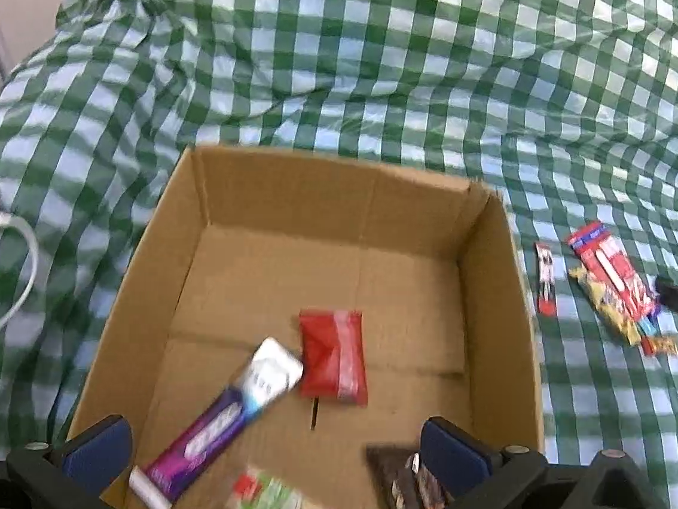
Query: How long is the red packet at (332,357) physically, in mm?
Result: 77 mm
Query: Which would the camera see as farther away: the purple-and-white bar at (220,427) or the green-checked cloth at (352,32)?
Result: The green-checked cloth
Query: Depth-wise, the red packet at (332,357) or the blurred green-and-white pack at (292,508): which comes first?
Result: The blurred green-and-white pack
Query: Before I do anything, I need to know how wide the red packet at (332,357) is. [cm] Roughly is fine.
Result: 5 cm
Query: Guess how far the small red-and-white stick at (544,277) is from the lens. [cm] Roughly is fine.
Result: 44 cm
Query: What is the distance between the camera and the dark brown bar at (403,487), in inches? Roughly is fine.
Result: 12 in
